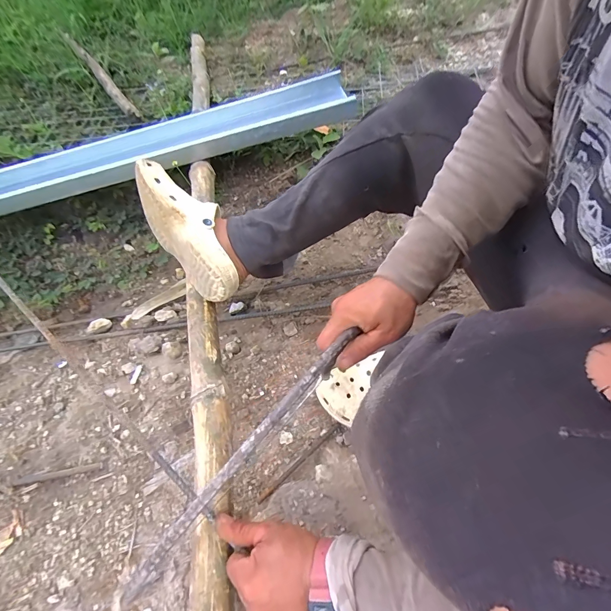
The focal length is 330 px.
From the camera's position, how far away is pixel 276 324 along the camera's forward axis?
2.256 ft

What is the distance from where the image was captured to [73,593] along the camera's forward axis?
17.09 inches

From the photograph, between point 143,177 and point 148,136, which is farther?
point 148,136

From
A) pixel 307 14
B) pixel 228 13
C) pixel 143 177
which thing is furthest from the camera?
pixel 228 13

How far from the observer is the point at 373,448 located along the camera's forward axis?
0.469 feet

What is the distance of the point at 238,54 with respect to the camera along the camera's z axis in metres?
1.09

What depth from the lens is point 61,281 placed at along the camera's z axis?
2.505ft

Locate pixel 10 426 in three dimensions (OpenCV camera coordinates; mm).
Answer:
(-535, 219, 602)

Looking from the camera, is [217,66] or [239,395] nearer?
[239,395]

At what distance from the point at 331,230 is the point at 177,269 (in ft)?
1.26

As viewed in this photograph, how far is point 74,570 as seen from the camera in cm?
45.0

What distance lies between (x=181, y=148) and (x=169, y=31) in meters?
0.79

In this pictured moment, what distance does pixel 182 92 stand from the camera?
96.0 cm

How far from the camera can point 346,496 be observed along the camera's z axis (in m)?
0.46

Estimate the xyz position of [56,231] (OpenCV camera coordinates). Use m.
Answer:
(-0.592, -0.177, 0.792)

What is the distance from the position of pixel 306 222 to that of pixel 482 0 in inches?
48.17

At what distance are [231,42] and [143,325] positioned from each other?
1062 millimetres

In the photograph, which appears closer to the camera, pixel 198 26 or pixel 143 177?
pixel 143 177

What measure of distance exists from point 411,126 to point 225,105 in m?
0.49

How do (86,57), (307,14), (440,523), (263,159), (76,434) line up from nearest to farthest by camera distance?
(440,523) < (76,434) < (263,159) < (86,57) < (307,14)

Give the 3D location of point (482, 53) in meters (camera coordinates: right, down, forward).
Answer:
(0.535, -0.760, 1.002)

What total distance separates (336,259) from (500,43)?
90.8 cm

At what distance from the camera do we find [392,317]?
33.2 cm
